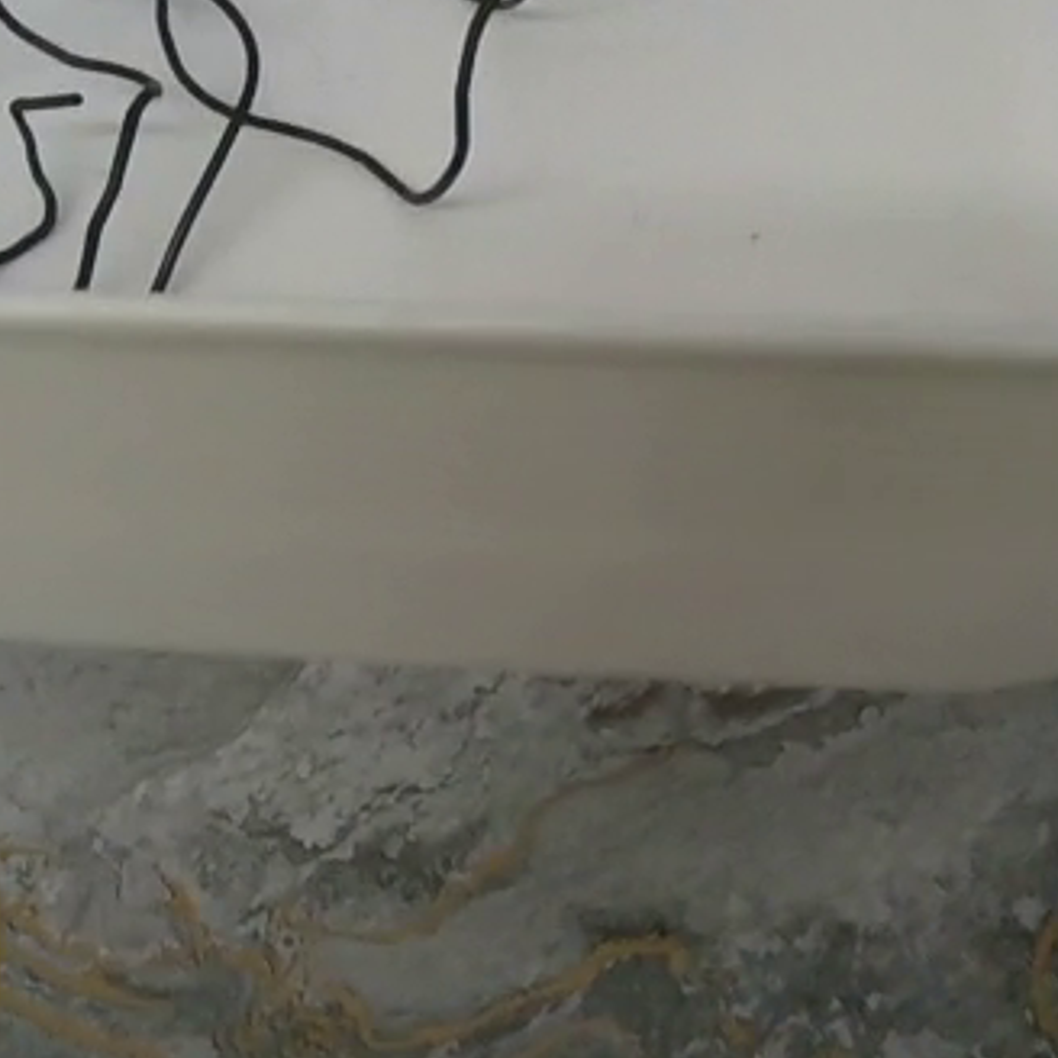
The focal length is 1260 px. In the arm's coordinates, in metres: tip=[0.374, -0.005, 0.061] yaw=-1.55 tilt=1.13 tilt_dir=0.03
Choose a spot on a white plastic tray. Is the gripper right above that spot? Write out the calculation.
White plastic tray: at (991, 172)
Where the gripper would land: (611, 1032)
Offset right in the picture ≈ 0.063 m
Offset up in the picture ≈ 0.122 m
Picture right, in the arm's axes = (cos(yaw), sin(yaw)) = (cos(-1.55), sin(-1.55)) = (0.021, -1.000)
Picture up, in the arm's axes = (-sin(yaw), cos(yaw)) = (1.000, 0.021)
Move = offset right × picture right + offset up × picture up = 0.063 × (0.021, -1.000) + 0.122 × (1.000, 0.021) = (0.123, -0.060) m
Target = tip + move = (0.374, -0.005) + (0.123, -0.060) = (0.497, -0.065) m
Length of the move = √(0.123² + (-0.060)²) = 0.137 m
Lined up (within 0.02 m)? 0.137 ≥ 0.02, so no
